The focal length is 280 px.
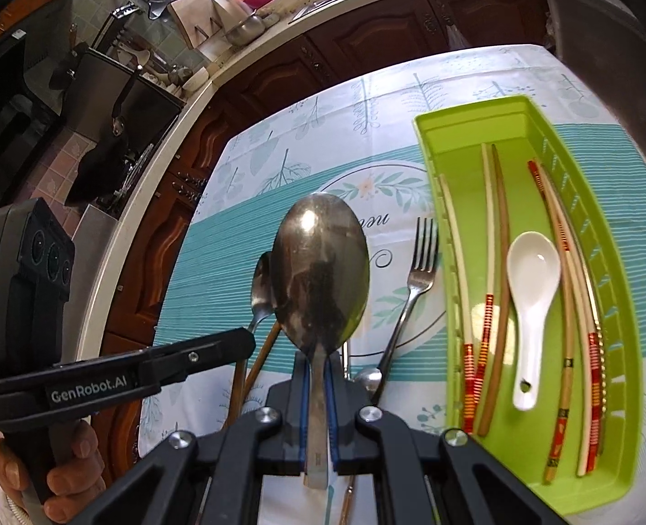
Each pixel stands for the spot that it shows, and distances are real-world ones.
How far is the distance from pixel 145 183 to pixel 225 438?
0.637 meters

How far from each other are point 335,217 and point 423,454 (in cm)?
8.5

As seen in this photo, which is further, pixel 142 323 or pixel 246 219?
pixel 142 323

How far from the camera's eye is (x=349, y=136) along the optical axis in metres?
0.335

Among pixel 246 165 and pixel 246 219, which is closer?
pixel 246 219

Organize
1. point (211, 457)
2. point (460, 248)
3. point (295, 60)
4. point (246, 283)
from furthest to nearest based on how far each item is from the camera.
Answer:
1. point (295, 60)
2. point (246, 283)
3. point (460, 248)
4. point (211, 457)

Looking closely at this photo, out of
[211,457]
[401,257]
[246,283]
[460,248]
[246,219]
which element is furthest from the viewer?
[246,219]

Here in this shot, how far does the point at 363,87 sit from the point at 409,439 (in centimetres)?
46.5

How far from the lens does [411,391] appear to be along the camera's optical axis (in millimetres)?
169

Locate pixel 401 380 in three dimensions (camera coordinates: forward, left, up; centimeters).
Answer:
(17.7, -5.5, -8.1)

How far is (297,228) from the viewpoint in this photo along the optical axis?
101 mm

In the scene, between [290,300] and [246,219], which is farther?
[246,219]

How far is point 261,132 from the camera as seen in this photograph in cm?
49.6

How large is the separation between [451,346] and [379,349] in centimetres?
7.6

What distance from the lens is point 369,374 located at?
187 millimetres

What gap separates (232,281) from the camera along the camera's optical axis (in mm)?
325

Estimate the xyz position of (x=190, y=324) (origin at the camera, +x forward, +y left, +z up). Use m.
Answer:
(0.339, 0.179, -0.081)

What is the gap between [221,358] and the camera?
13.4cm

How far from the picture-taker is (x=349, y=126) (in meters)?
0.347

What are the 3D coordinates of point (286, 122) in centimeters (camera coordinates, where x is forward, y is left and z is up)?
(45.4, 6.3, 25.4)

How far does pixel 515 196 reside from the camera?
0.602ft

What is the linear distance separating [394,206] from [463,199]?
0.212 feet

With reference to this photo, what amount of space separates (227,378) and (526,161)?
1.178 feet
